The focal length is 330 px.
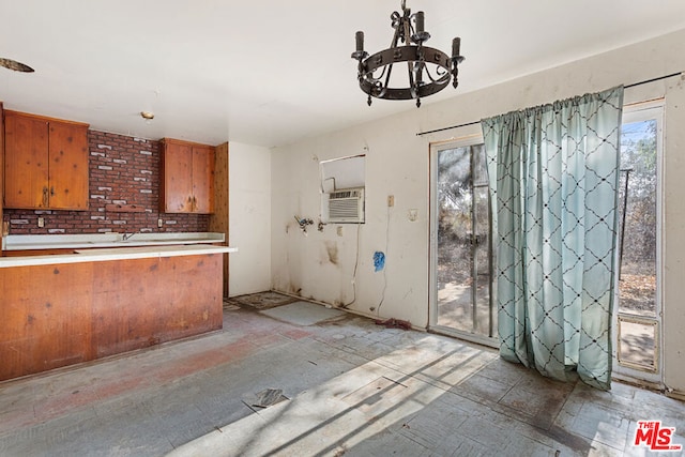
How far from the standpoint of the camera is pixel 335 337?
351 cm

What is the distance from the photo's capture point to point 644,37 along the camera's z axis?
2357mm

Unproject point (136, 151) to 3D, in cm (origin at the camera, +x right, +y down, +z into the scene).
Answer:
(-315, -118, 506)

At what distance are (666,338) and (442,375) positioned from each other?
5.10ft

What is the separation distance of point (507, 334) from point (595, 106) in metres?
1.93

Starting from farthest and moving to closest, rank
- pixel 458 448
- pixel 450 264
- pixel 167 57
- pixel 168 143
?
1. pixel 168 143
2. pixel 450 264
3. pixel 167 57
4. pixel 458 448

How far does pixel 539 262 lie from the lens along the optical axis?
2695mm

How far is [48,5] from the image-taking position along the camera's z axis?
2.01 m

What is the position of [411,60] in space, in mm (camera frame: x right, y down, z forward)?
(314, -765, 1510)

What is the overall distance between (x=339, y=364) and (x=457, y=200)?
79.3 inches

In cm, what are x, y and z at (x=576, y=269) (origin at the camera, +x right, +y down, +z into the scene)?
(180, 31, 256)

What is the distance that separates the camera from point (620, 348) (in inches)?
100

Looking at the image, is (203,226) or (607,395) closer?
(607,395)

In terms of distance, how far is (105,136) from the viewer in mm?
4781

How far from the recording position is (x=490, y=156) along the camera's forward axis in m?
3.00

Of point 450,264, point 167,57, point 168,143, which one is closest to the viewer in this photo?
point 167,57

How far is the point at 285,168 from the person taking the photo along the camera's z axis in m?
5.60

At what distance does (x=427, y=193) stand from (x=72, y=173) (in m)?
4.50

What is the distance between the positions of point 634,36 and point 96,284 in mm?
4643

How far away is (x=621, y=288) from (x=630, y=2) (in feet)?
6.43

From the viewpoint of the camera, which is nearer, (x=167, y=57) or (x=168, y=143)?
(x=167, y=57)

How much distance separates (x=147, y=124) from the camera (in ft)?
14.5

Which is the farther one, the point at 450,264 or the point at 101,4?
the point at 450,264
